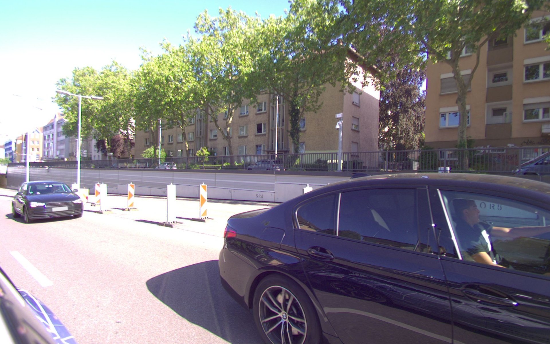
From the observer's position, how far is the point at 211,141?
146 ft

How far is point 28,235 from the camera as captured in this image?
25.4 feet

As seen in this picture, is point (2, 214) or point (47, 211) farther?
point (2, 214)

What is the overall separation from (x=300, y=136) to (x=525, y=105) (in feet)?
55.5

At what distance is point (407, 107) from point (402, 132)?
11.9ft

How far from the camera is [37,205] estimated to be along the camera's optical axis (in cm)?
1028

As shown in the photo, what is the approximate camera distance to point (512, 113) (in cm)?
2076

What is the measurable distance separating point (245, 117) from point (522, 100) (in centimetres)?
2879

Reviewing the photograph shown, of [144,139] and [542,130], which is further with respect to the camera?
[144,139]

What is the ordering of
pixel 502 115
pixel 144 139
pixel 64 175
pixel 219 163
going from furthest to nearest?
1. pixel 144 139
2. pixel 64 175
3. pixel 219 163
4. pixel 502 115

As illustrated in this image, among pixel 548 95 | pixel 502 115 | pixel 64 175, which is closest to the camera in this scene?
pixel 548 95

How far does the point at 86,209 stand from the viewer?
14456mm

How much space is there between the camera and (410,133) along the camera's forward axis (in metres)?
38.6

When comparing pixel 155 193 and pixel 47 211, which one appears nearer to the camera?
pixel 47 211

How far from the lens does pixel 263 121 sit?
122 feet

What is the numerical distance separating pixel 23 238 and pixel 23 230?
5.00ft

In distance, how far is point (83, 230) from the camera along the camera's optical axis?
323 inches

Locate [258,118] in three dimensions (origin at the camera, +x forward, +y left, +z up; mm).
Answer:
(37780, 1604, 6764)

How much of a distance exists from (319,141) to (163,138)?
34308mm

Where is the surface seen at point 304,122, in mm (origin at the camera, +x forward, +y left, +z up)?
(33273, -3929, 5469)

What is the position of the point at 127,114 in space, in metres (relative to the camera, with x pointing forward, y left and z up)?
(40.40, 20.18, 7.79)

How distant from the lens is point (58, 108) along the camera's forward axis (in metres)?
53.8

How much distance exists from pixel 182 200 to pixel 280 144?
1551cm
